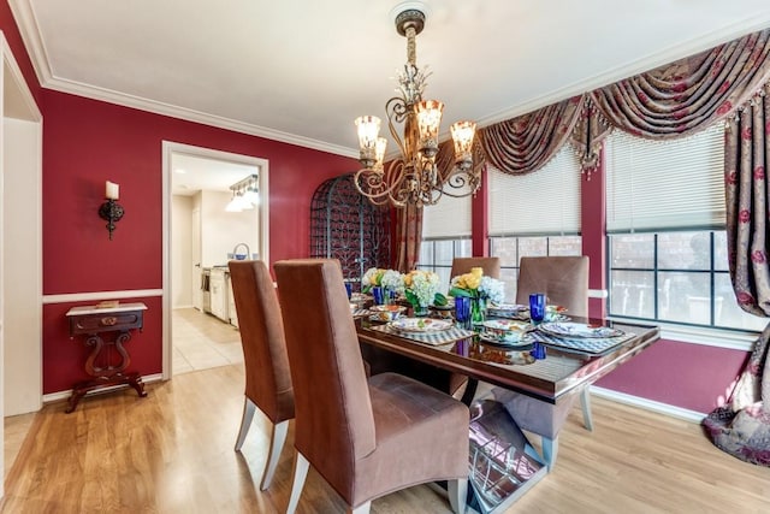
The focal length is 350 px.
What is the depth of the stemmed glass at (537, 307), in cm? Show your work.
Endpoints: (536, 293), (537, 324)
Actual span ≈ 14.5 cm
Span in the image = √((537 - 536)² + (324 - 293)²) = 31 px
Distance = focal length × actual span / span in the image = 350 × 14.5 / 31 = 163.7 cm
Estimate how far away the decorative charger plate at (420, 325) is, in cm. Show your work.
Endpoints: (388, 324), (452, 324)
Actual span ≈ 30.0 cm
Span in the image = 452 - 388 = 64 px
Distance = focal length × actual span / span in the image = 350 × 30.0 / 64 = 164.1 cm
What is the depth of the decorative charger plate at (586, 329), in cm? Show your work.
Endpoints: (537, 328), (622, 331)
Actual span ≈ 36.7 cm
Span in the image = √((622 - 537)² + (331 - 328)²) = 85 px
Distance = focal length × actual span / span in the image = 350 × 36.7 / 85 = 151.1 cm
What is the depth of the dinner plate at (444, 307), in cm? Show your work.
Endpoints: (433, 308), (453, 305)
Actual span ≈ 13.4 cm
Span in the image = √((453 - 433)² + (308 - 305)²) = 20 px
Distance = focal length × actual span / span in the image = 350 × 13.4 / 20 = 234.5 cm
